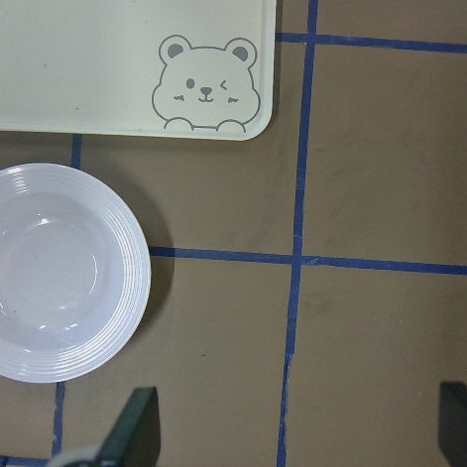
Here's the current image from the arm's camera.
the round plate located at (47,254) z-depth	494 mm
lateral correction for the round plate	left
